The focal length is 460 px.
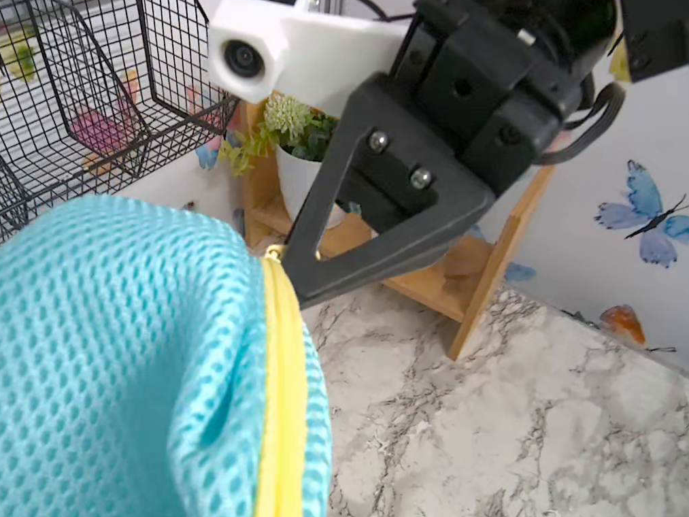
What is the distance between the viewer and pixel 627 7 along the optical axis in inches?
7.57

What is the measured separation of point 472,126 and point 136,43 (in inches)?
17.64

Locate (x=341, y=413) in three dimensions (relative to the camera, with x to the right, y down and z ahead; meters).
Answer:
(-0.008, 0.180, 0.557)

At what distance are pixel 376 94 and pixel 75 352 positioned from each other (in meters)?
0.14

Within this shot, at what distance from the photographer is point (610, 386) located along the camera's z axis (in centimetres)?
65.0

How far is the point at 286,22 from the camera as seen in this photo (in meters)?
0.19

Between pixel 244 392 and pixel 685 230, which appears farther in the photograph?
pixel 685 230

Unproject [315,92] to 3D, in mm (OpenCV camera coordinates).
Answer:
(-15, -69, 214)

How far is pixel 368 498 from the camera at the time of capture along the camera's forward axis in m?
0.49

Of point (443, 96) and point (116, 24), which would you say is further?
point (116, 24)

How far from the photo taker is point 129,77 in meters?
0.49

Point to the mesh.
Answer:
(51,425)

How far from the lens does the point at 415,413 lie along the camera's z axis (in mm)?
574

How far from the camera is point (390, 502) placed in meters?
0.49

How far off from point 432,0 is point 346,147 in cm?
5.0

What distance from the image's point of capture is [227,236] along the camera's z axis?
105 millimetres

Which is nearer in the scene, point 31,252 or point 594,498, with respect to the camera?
point 31,252
